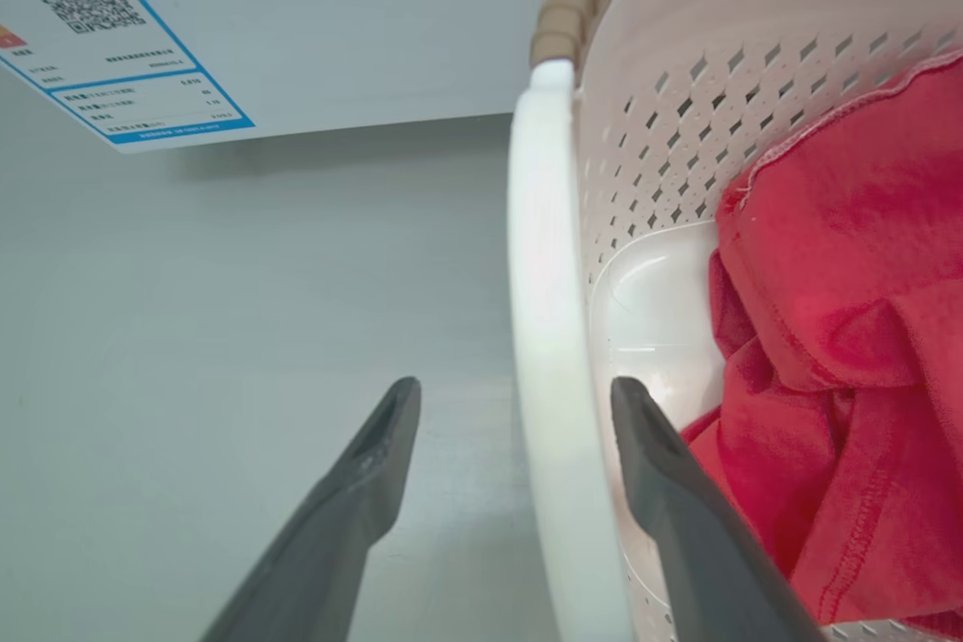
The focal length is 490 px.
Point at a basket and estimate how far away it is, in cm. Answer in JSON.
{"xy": [707, 75], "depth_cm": 14.7}
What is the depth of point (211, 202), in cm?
25.2
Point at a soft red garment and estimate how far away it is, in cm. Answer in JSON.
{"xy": [919, 445], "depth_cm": 14.3}
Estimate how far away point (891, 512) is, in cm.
14.9
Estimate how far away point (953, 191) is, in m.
0.144
